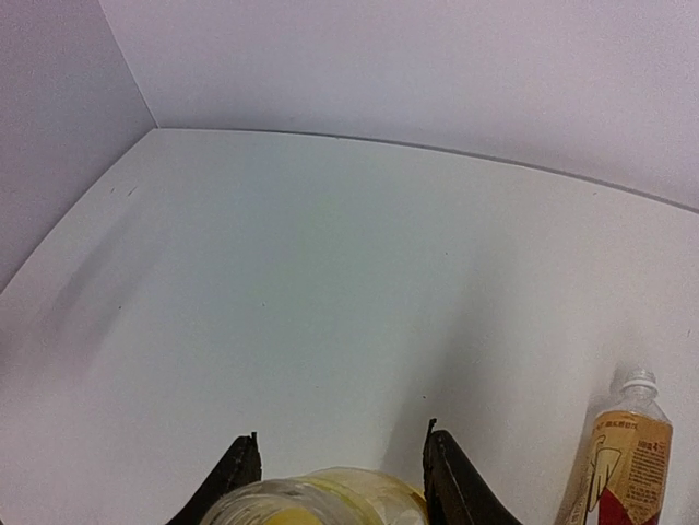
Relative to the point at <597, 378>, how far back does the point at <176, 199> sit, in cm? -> 26.6
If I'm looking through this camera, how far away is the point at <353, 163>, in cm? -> 50.5
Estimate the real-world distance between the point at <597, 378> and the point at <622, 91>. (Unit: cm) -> 33.2
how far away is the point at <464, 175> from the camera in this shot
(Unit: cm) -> 45.2
